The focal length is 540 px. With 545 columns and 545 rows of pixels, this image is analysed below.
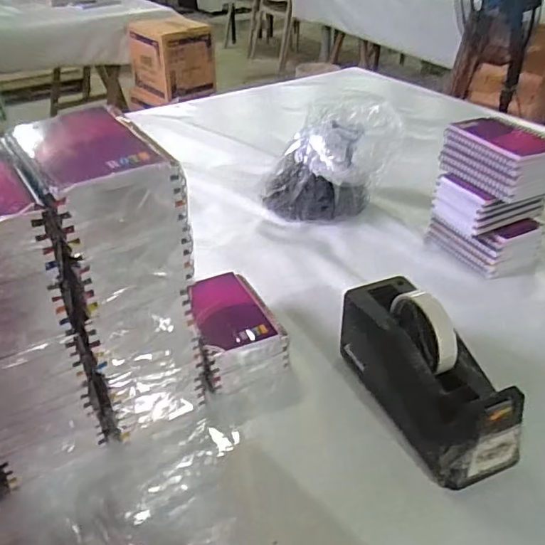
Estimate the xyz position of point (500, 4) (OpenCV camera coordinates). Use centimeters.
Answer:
(84.5, -99.2, 201.5)

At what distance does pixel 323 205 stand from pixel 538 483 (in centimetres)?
48.9

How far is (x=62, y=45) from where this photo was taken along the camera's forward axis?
6.758 feet

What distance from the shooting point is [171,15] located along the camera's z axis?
2.41 m

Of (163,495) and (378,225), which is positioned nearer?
(163,495)

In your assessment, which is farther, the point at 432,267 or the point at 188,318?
the point at 432,267

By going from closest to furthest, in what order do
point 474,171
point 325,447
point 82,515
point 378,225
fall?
point 82,515
point 325,447
point 474,171
point 378,225

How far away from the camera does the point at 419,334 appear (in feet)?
1.67

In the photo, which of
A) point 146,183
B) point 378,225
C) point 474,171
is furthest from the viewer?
point 378,225

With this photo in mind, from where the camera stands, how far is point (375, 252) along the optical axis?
79.7 centimetres

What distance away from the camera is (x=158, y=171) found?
14.99 inches

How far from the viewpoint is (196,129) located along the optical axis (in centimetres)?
116.9

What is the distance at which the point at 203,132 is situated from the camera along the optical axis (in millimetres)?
1158

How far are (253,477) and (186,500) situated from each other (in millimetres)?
63

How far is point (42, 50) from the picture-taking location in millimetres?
2015

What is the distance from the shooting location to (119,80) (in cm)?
242.5

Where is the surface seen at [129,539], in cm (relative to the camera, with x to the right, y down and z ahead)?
(-11.9, 22.1, 45.0)

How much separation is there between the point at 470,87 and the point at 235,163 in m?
1.90

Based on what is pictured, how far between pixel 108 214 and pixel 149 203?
0.099ft

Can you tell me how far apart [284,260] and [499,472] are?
1.269 ft

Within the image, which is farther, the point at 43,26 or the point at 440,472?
the point at 43,26

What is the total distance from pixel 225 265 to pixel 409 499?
1.292 ft

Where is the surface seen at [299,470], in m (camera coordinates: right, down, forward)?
(0.025, 0.183, 0.504)
